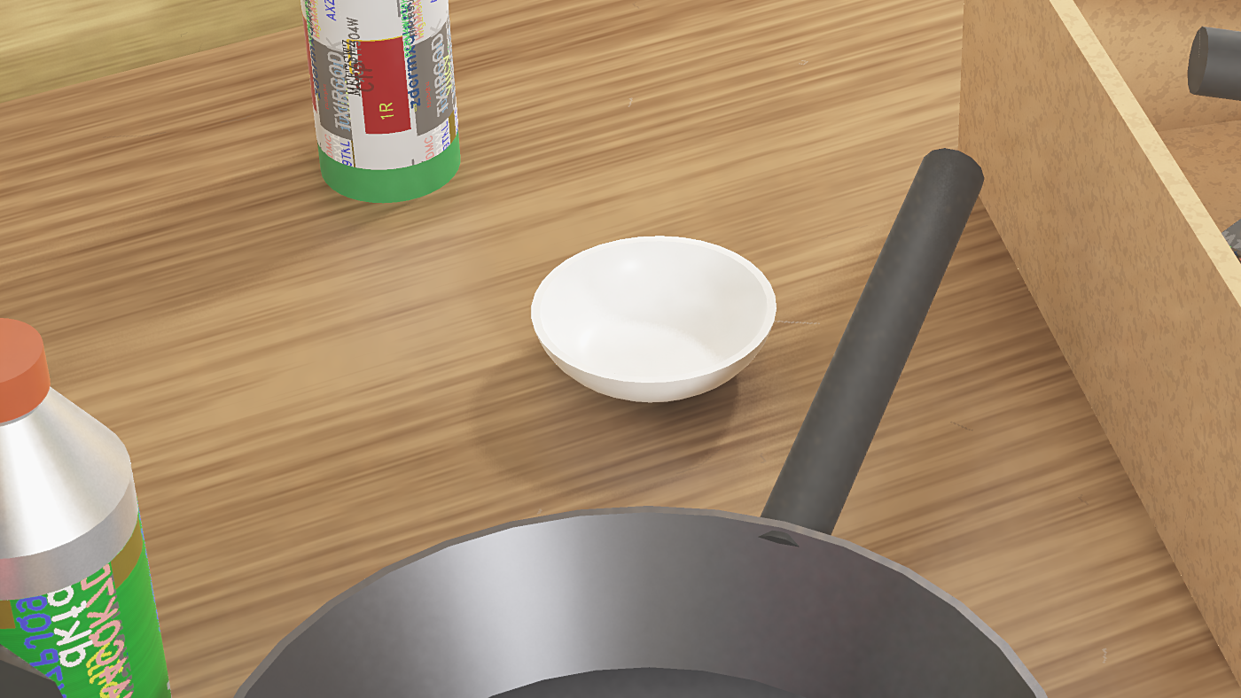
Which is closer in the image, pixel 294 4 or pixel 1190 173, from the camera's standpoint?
pixel 1190 173

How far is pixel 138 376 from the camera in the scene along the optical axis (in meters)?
1.03

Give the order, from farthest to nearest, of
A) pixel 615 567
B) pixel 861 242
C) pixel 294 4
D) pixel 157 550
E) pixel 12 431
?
pixel 294 4, pixel 861 242, pixel 157 550, pixel 615 567, pixel 12 431

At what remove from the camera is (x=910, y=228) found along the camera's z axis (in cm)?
96.7

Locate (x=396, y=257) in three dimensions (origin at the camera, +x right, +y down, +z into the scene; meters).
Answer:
(-0.081, -0.033, 1.082)

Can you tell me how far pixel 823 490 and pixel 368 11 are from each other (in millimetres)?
273

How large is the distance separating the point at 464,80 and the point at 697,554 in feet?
1.11

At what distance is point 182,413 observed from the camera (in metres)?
1.01

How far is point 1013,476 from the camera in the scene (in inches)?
38.30

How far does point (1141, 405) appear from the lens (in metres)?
0.95

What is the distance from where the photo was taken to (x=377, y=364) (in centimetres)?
103.2

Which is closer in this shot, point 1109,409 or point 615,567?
point 615,567

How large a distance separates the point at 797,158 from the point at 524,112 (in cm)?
11.0

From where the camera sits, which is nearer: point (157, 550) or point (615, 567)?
point (615, 567)

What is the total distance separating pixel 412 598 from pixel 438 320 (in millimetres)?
189

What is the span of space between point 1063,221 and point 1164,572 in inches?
5.22

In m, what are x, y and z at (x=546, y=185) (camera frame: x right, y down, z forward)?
(-0.028, -0.061, 1.116)

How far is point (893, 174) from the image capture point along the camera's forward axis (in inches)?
43.84

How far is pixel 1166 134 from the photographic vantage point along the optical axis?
112.3 cm

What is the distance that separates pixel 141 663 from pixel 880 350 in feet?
0.82

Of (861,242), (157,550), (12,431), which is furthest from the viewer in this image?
(861,242)

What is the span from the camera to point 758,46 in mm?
1188

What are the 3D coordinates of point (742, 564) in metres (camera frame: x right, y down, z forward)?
(0.036, 0.064, 0.893)
